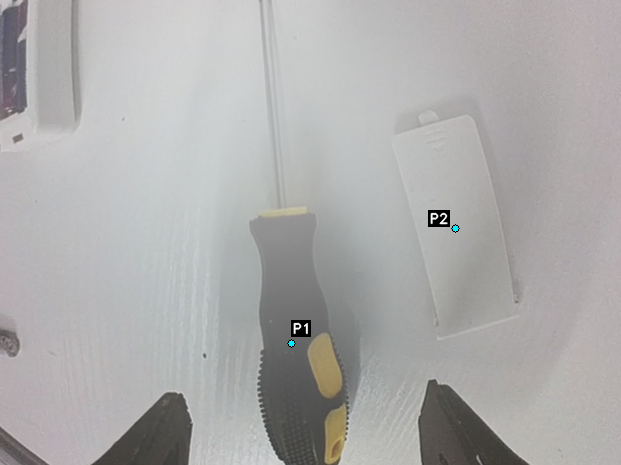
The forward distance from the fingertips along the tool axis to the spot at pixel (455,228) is 1 in.
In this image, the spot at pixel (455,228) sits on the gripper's right.
